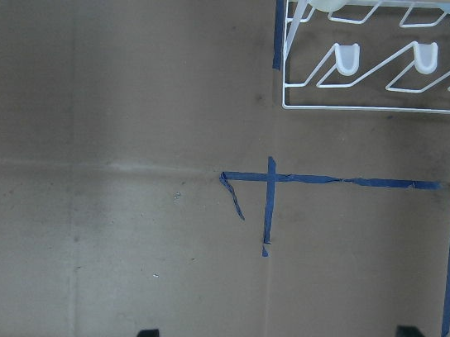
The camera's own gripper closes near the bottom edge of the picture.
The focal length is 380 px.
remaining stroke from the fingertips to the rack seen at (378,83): 337 mm
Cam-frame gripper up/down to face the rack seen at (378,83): up
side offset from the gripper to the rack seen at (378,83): 149 mm to the right
